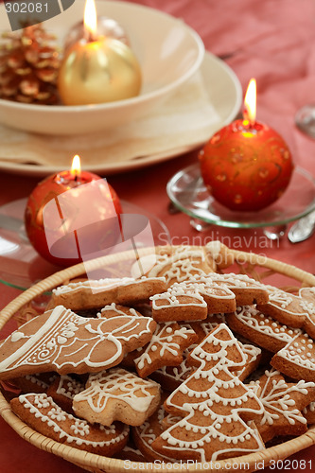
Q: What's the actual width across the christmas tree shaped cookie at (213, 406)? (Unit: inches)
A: 2.1 in.
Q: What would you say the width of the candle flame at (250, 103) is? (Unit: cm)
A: 0.9 cm.
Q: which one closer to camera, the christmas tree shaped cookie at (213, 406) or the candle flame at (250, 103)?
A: The christmas tree shaped cookie.
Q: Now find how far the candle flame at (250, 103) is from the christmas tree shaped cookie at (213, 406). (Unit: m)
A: 0.299 m.
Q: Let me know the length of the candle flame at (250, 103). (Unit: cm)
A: 3.6 cm.
